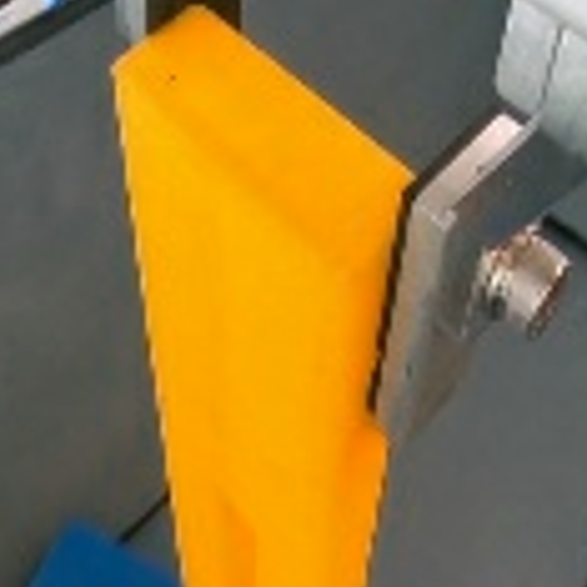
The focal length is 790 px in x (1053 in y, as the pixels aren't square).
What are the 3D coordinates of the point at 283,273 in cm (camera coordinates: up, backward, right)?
(0.2, -12.2, -0.2)

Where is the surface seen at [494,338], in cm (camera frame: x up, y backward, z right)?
(-2.5, -56.8, 14.1)

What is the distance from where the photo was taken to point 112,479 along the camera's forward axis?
0.45 meters

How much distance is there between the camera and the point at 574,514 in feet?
1.58

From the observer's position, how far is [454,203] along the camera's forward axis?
106mm

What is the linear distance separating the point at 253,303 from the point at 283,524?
44 mm

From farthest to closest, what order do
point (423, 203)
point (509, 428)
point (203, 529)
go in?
point (509, 428) > point (203, 529) > point (423, 203)

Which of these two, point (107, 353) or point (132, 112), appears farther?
point (107, 353)

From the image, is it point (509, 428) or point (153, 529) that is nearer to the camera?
point (153, 529)

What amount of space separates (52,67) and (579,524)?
372mm

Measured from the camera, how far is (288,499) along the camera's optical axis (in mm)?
152

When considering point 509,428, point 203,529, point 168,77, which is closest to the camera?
point 168,77

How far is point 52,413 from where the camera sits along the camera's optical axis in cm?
43.3

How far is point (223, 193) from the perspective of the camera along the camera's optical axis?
0.12 m

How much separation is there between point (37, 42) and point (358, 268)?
0.39 m

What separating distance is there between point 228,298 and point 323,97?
17.45 inches

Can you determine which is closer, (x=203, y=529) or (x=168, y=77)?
(x=168, y=77)

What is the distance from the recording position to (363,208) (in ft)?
0.39

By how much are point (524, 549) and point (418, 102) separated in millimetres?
273

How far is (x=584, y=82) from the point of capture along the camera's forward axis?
0.10m

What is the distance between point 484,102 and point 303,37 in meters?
0.18

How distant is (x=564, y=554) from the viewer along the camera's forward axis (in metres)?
0.47

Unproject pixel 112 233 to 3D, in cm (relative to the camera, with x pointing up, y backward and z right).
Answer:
(2.6, -46.5, -10.7)
